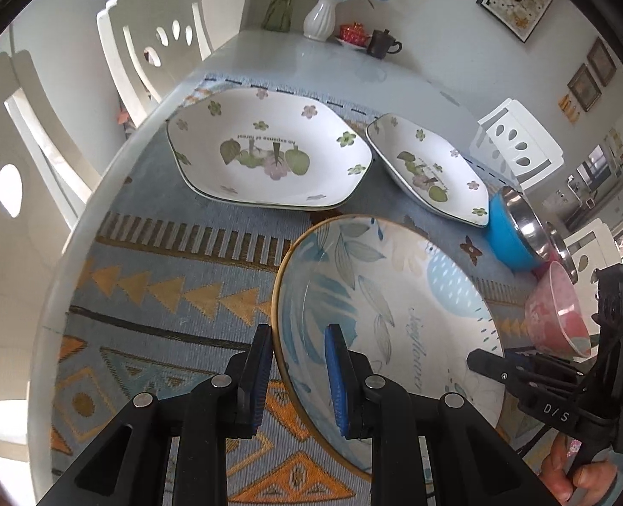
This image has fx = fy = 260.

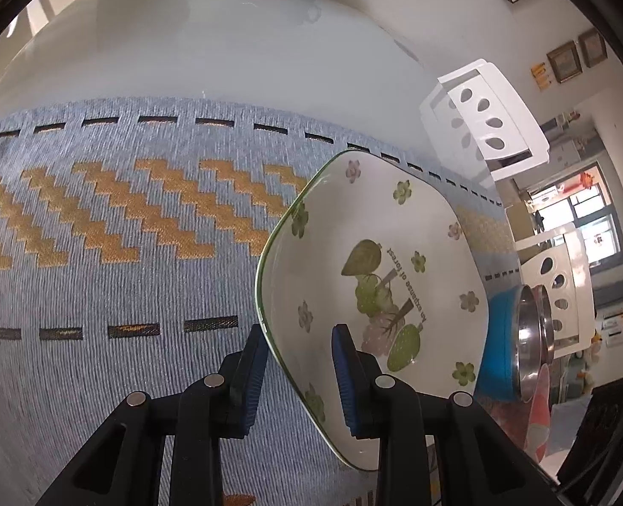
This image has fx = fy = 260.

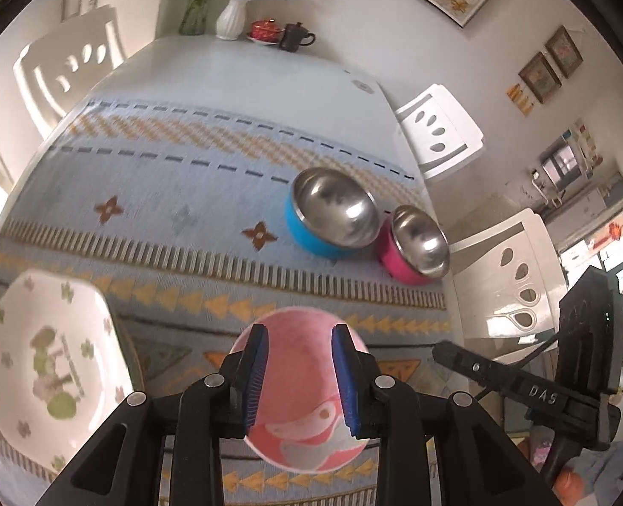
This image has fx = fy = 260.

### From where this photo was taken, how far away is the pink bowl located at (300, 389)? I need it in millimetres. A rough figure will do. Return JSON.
{"estimate_mm": 249}

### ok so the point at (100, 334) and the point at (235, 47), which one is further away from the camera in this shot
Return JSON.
{"estimate": "point at (235, 47)"}

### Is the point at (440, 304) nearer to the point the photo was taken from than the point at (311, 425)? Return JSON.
{"estimate": false}

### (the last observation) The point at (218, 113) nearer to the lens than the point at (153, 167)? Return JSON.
{"estimate": false}

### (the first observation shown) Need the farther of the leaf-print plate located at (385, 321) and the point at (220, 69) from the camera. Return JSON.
{"estimate": "point at (220, 69)"}

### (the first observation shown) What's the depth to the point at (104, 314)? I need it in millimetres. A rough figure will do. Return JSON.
{"estimate_mm": 135}

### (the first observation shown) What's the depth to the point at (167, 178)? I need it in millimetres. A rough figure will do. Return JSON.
{"estimate_mm": 205}

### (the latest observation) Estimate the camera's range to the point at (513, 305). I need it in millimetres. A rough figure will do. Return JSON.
{"estimate_mm": 519}

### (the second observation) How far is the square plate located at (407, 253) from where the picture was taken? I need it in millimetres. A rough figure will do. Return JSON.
{"estimate_mm": 187}

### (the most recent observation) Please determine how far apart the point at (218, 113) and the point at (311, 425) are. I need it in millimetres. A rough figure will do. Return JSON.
{"estimate_mm": 491}

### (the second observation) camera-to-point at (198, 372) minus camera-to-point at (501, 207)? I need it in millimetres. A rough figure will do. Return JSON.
{"estimate_mm": -308}

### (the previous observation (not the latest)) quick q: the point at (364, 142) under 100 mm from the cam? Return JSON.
{"estimate": false}

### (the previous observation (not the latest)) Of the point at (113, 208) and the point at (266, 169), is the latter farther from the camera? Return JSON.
{"estimate": true}

